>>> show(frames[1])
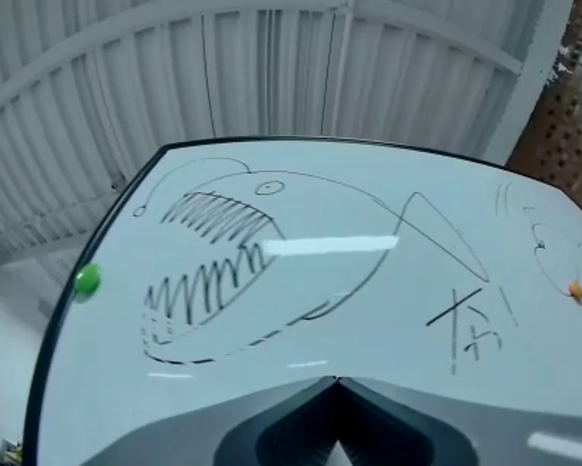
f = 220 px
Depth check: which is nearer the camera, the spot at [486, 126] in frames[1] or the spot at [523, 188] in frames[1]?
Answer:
the spot at [523, 188] in frames[1]
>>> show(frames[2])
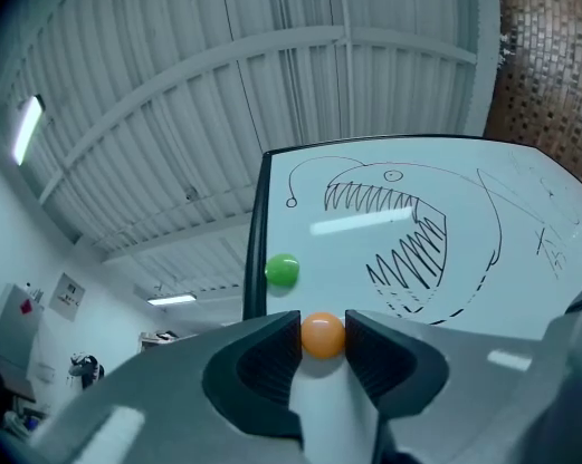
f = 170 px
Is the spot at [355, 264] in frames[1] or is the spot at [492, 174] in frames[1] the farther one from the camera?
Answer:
the spot at [492, 174] in frames[1]
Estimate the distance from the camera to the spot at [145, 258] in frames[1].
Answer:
18 cm
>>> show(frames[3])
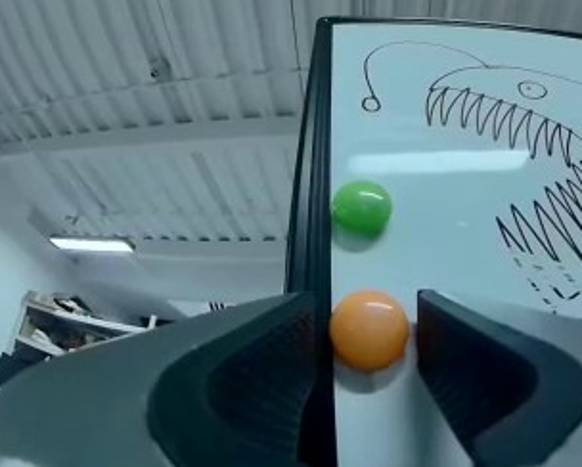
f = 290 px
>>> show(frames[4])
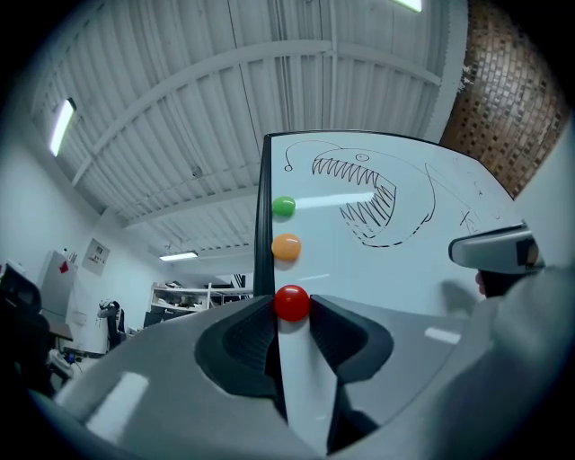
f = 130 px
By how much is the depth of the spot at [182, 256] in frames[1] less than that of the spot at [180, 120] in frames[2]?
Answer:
99 cm
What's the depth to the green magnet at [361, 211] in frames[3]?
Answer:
14 cm
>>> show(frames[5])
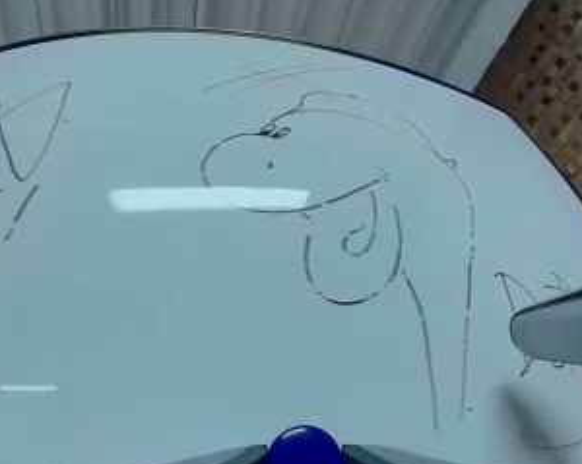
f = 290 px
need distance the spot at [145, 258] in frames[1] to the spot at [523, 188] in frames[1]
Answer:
72 cm
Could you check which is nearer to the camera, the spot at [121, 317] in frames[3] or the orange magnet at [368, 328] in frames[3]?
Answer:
the orange magnet at [368, 328] in frames[3]
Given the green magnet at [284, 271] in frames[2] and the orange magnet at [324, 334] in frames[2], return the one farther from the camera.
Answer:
the green magnet
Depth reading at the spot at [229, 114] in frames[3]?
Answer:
185 cm
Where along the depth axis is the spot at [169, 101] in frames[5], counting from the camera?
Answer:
25 cm
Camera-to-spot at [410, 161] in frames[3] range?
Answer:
16 cm
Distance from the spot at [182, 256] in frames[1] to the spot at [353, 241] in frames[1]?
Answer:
15 cm
